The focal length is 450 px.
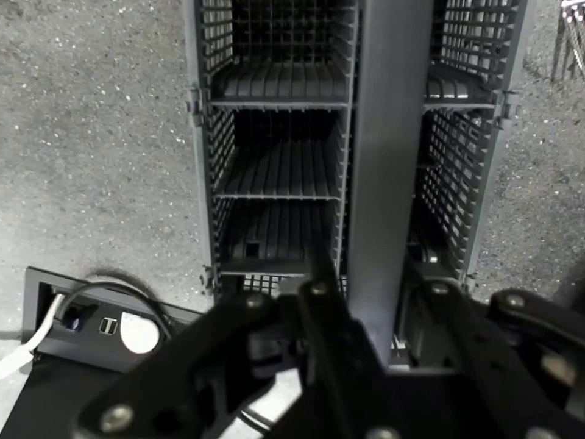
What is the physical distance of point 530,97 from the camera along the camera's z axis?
33.4 centimetres

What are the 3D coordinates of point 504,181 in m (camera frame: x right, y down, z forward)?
(0.167, -0.030, 0.363)

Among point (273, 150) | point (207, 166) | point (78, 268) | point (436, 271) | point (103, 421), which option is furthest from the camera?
point (78, 268)

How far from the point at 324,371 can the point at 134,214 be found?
32.7cm

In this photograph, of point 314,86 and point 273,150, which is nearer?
point 314,86

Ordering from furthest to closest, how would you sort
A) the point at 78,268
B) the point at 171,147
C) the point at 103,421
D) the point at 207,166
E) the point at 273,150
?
1. the point at 78,268
2. the point at 171,147
3. the point at 273,150
4. the point at 207,166
5. the point at 103,421

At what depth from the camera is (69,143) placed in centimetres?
35.4

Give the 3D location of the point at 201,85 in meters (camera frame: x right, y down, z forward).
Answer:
(-0.045, -0.066, 0.218)

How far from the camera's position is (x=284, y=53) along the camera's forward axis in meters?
0.319

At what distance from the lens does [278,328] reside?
0.390 ft

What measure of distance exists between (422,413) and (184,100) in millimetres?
301

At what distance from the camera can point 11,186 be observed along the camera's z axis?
1.220 feet

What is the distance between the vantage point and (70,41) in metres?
0.319

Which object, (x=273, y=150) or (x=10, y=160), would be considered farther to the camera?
(x=10, y=160)

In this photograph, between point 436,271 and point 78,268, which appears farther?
point 78,268

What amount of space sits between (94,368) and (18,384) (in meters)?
0.095

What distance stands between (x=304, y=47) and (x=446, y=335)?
10.40 inches

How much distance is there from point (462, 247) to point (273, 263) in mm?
109

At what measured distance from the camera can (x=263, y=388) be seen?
0.403ft

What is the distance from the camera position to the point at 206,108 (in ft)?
0.749

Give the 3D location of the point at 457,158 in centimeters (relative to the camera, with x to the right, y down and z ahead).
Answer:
(9.7, -3.6, 27.2)

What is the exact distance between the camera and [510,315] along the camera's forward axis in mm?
118

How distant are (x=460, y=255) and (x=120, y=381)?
220 millimetres
